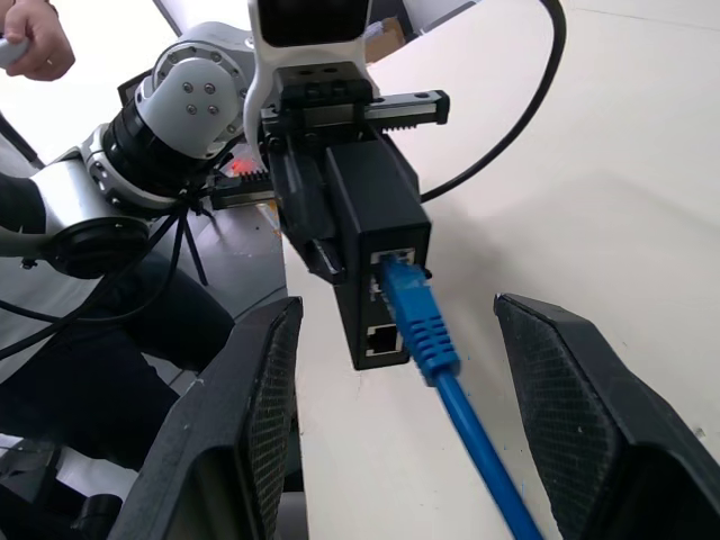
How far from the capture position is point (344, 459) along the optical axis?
0.218m

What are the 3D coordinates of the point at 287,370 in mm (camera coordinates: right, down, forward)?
(-12, 19, 83)

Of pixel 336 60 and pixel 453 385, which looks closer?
pixel 453 385

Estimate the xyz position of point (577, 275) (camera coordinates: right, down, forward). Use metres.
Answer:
(0.114, 0.002, 0.225)

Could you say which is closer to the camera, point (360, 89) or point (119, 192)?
point (360, 89)

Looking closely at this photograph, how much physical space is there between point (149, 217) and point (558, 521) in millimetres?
289

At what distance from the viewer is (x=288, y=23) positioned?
0.151 metres

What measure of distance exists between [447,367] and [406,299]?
1.8cm

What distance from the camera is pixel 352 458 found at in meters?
0.216

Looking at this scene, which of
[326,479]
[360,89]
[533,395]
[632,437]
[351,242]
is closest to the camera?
[632,437]

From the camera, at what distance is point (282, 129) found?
0.154m

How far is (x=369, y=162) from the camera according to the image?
12.9cm

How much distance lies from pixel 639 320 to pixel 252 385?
0.192 m

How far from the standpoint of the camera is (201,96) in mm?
228

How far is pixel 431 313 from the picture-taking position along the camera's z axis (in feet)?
0.311

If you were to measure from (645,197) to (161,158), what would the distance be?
27.2 cm

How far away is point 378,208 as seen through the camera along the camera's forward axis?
0.114m

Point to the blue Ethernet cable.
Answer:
(450, 384)
